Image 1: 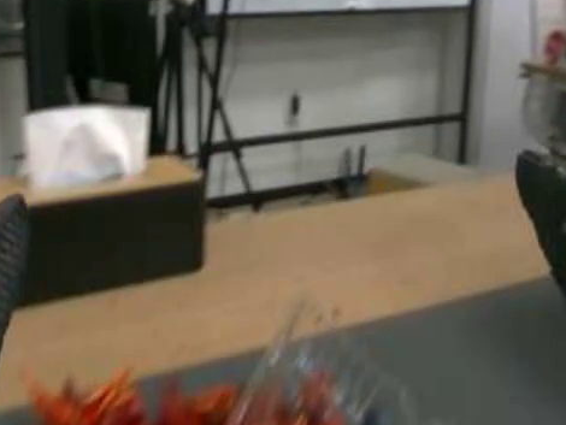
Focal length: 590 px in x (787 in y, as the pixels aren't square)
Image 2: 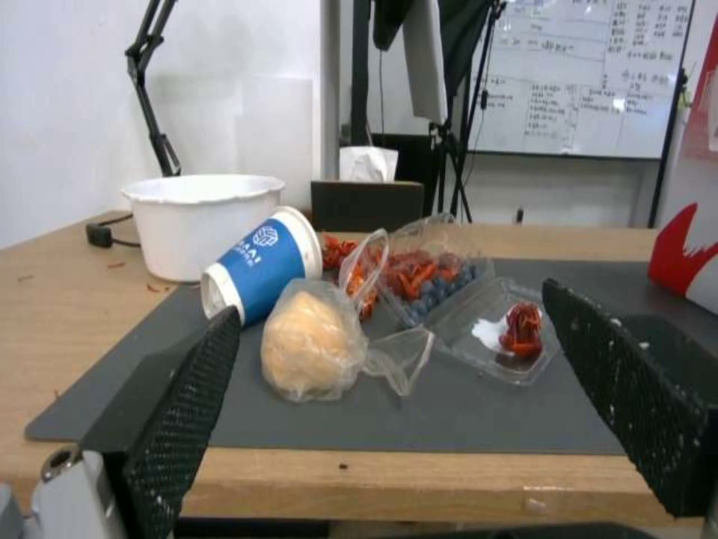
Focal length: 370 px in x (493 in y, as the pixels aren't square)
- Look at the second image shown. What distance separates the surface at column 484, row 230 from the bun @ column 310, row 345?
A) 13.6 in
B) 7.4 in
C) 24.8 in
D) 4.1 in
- C) 24.8 in
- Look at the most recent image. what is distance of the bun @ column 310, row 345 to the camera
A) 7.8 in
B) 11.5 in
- B) 11.5 in
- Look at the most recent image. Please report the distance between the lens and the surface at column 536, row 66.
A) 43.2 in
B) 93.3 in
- B) 93.3 in
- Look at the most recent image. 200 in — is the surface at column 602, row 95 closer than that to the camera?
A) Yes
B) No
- A) Yes
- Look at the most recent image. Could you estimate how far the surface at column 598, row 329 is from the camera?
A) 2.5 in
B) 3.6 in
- B) 3.6 in
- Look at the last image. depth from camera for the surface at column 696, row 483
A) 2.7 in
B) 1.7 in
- A) 2.7 in
